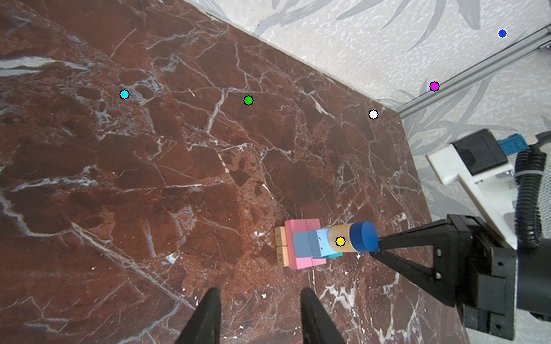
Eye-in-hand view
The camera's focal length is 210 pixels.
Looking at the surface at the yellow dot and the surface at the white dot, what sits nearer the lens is the surface at the yellow dot.
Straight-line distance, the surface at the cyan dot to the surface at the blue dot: 82.9 cm.
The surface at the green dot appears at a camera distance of 35.7 cm.
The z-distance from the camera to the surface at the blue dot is 56.6 cm.
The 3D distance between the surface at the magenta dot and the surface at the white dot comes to 25.1 cm.
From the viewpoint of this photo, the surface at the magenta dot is 72.1 cm away.
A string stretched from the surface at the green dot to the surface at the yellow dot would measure 24.5 cm.
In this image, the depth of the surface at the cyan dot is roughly 24.0 cm.
